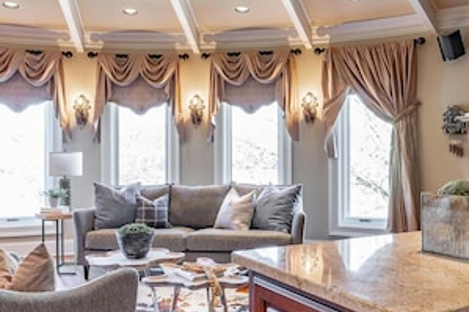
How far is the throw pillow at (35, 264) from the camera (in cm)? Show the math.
Edges: (40, 243), (40, 292)
Real size ≈ 20.2 cm
Apparent size = 292 − 243 = 49 px
Focal length ≈ 500 px
Distance = focal length × real size ÷ apparent size = 500 × 20.2 ÷ 49 = 206.1 cm
